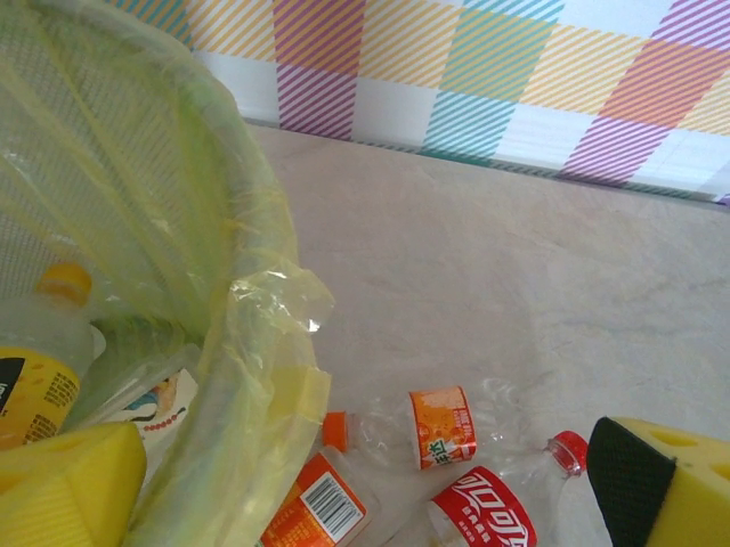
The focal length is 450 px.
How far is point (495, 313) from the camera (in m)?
0.438
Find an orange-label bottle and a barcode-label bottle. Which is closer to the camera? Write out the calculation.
Orange-label bottle: pixel (439, 427), depth ≈ 32.4 cm
Barcode-label bottle: pixel (322, 508), depth ≈ 28.3 cm
Compare the depths: 28.3 < 32.4
Closer to the camera: barcode-label bottle
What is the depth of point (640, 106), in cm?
46.8
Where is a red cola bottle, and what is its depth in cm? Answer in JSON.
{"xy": [485, 516], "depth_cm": 29.2}
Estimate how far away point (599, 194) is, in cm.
53.4
